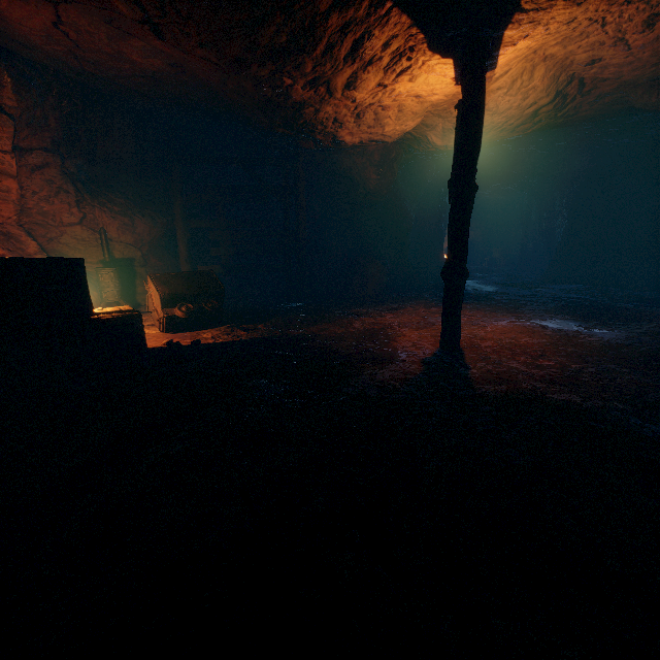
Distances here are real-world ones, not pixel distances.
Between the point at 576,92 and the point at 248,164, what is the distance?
8233 millimetres

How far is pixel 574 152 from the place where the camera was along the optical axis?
41.4ft

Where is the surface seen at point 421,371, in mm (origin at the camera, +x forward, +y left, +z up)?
(5109, -1413, -647)

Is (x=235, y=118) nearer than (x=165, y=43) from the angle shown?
No

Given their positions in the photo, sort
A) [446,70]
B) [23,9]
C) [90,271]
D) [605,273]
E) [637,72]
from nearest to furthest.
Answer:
[23,9] → [446,70] → [637,72] → [90,271] → [605,273]

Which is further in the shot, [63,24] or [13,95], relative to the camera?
[13,95]

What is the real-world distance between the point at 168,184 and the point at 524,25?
9.26m

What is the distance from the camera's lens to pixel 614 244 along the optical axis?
13.2m

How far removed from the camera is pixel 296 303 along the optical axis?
10305 mm

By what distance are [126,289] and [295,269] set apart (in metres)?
5.21

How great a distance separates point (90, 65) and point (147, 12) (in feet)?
11.5

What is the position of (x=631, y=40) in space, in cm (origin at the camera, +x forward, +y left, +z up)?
(568, -520, 498)

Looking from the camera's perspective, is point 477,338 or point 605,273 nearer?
point 477,338

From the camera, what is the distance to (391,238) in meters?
13.8

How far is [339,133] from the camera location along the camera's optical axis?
7668 mm

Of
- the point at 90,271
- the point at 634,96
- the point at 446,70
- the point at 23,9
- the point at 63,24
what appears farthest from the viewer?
the point at 90,271

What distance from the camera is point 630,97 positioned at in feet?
24.2

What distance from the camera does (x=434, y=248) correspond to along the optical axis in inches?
607

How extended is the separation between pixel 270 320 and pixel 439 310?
458 cm

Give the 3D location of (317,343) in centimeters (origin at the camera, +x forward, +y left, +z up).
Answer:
(633, 25, -27)

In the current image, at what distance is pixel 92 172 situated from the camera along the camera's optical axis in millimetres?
8836

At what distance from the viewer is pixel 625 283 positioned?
12.8 m

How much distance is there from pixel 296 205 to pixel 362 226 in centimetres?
341
